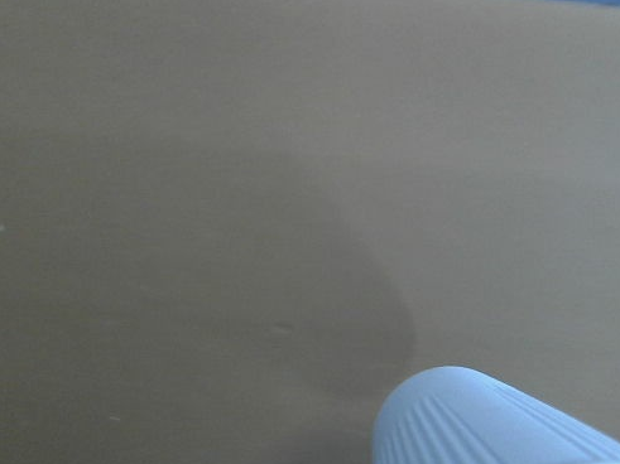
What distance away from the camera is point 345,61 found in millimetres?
271

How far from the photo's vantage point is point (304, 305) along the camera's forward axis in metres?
0.279

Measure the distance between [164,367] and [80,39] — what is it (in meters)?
0.157

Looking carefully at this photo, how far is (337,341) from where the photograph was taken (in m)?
0.280

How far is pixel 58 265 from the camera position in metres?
0.282

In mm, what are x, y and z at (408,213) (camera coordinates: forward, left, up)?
(275, -46, 9)

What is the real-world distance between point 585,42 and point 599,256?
0.330ft

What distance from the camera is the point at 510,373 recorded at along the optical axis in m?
0.278

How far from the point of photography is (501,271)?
27.5 centimetres

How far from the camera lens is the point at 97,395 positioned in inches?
11.24

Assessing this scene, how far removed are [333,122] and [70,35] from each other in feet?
0.414

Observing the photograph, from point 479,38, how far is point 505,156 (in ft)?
0.183

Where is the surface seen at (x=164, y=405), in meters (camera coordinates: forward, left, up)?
(0.285, 0.069, -0.083)

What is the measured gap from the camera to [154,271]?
0.922 feet

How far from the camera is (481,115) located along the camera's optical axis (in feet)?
0.888

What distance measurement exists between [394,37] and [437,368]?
0.507 ft

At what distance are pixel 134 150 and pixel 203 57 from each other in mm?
54

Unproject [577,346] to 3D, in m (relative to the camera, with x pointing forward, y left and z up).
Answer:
(0.276, -0.129, -0.055)
